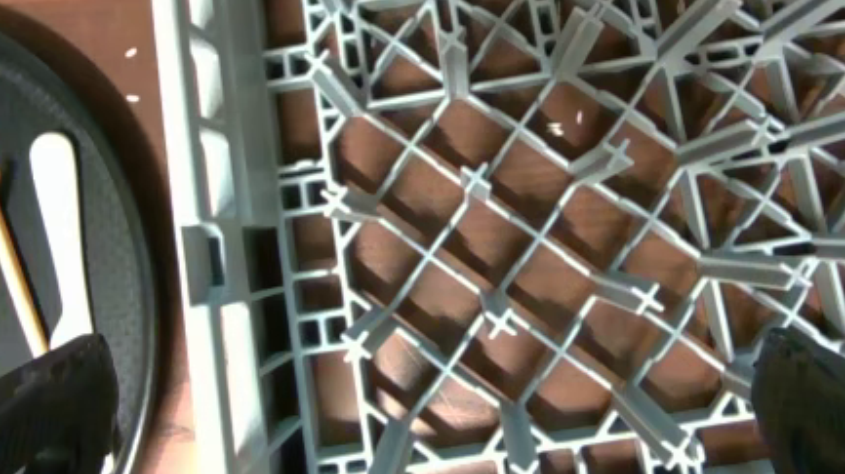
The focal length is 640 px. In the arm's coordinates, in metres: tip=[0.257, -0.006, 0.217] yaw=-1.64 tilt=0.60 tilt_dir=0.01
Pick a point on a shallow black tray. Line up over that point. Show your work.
Shallow black tray: at (24, 106)
Spot straight below the gripper: (460, 298)
Error right in the image ≈ -0.234 m
Error up in the image ≈ 0.099 m
Image right, in the arm's axes = (cos(yaw), sin(yaw)) = (cos(-1.64), sin(-1.64)) = (-0.069, -0.998)
Image up, in the arm's axes = (-sin(yaw), cos(yaw)) = (0.998, -0.069)
Move = error right × image right + error up × image up = -0.234 × (-0.069, -0.998) + 0.099 × (0.998, -0.069) = (0.115, 0.227) m
New position = tip + move = (0.257, -0.006) + (0.115, 0.227) = (0.372, 0.221) m
Distance to move = √(0.115² + 0.227²) = 0.254 m
Already lined up (within 0.02 m)? 0.254 ≥ 0.02, so no
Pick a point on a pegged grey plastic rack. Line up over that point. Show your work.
Pegged grey plastic rack: at (609, 61)
Spot straight below the gripper: (460, 298)
Error right in the image ≈ 0.075 m
Error up in the image ≈ 0.116 m
Image right, in the arm's axes = (cos(yaw), sin(yaw)) = (cos(-1.64), sin(-1.64)) = (-0.069, -0.998)
Image up, in the arm's axes = (-sin(yaw), cos(yaw)) = (0.998, -0.069)
Move = error right × image right + error up × image up = 0.075 × (-0.069, -0.998) + 0.116 × (0.998, -0.069) = (0.111, -0.083) m
New position = tip + move = (0.257, -0.006) + (0.111, -0.083) = (0.368, -0.089) m
Distance to move = √(0.111² + (-0.083)²) = 0.139 m
Already lined up (within 0.02 m)? 0.139 ≥ 0.02, so no
